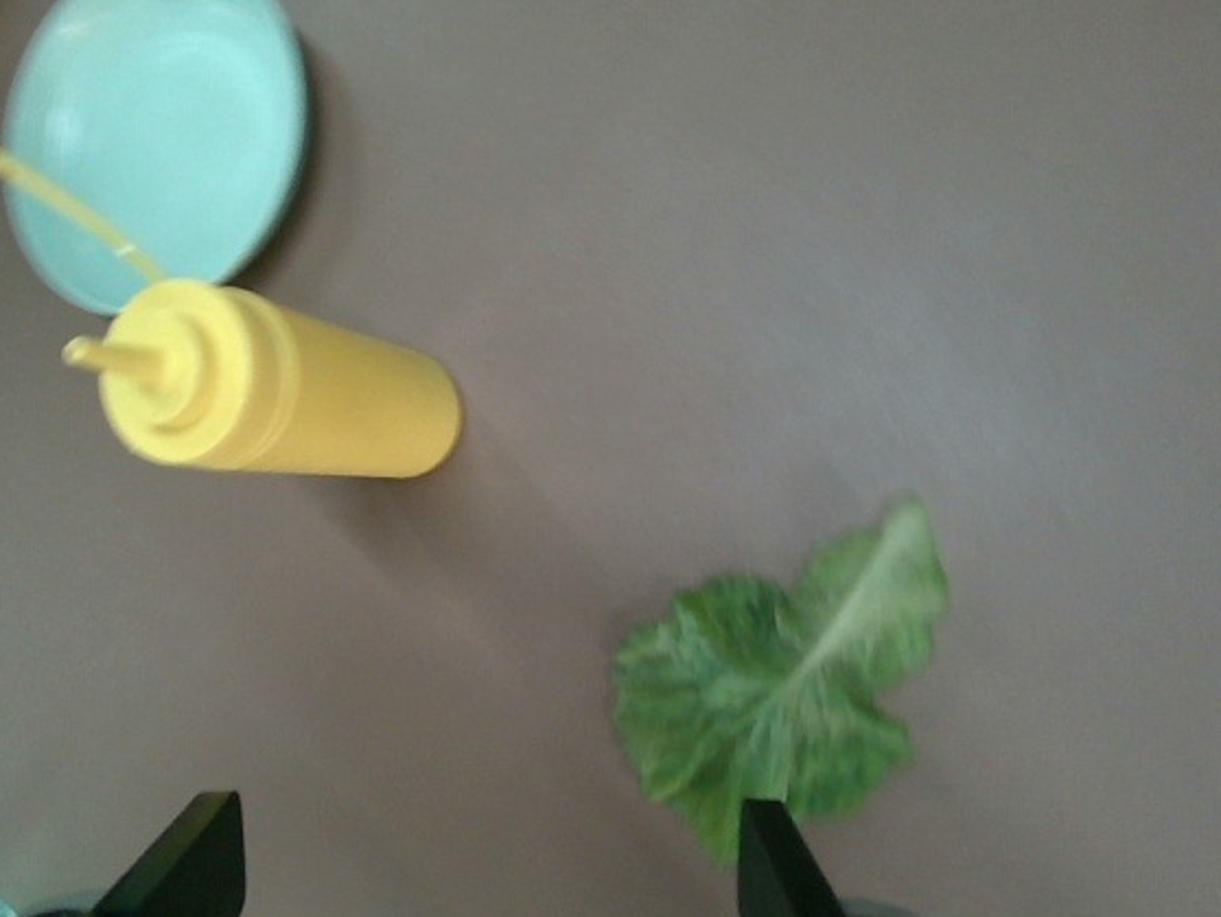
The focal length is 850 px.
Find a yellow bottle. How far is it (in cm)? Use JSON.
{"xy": [222, 379], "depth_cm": 27.0}
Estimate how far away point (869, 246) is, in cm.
36.0
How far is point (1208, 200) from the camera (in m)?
0.320
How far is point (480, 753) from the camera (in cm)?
41.8
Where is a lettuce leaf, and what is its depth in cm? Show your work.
Location: (747, 692)
Edges: (633, 759), (932, 629)
Span in the image = sqrt((932 - 633)^2 + (759 - 629)^2) = 326 px
True span ≈ 14.1 cm
Depth = focal length * true span / span in the image = 850 * 14.1 / 326 = 36.8 cm
